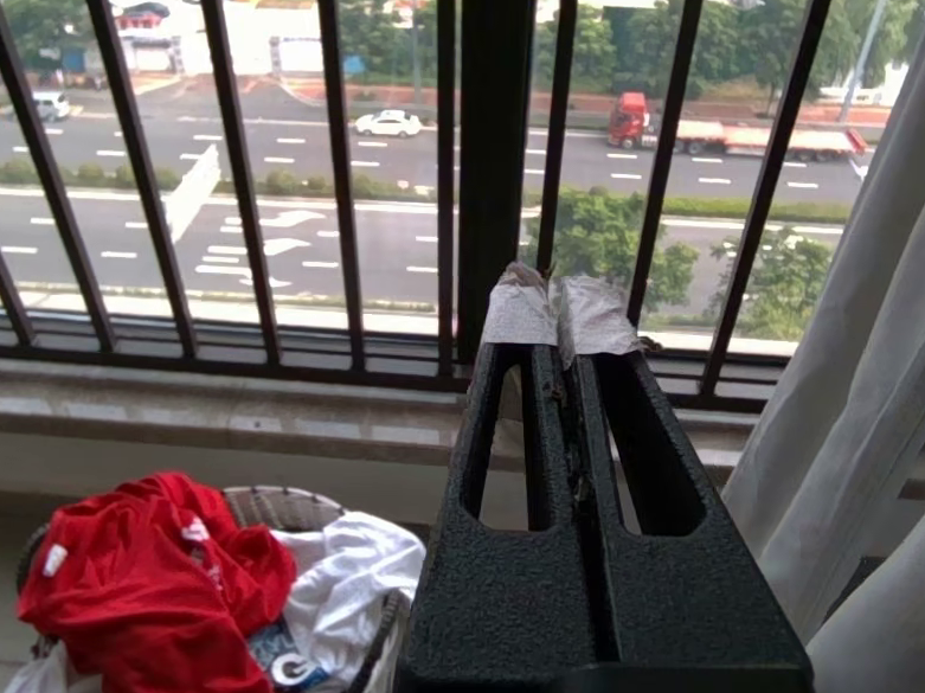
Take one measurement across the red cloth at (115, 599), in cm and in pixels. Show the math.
True span ≈ 26.4 cm
Opposite edges: (19, 598), (284, 602)
Span in the image = √((284 − 19)² + (602 − 598)²) = 265 px
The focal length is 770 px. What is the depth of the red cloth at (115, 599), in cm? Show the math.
Distance from the camera = focal length × true span / span in the image = 770 × 26.4 / 265 = 76.7 cm
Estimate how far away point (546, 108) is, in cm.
91.5
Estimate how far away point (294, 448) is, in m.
1.122
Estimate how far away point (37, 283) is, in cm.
113.2
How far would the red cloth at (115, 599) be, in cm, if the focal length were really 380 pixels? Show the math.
Distance from the camera = focal length × true span / span in the image = 380 × 26.4 / 265 = 37.9 cm
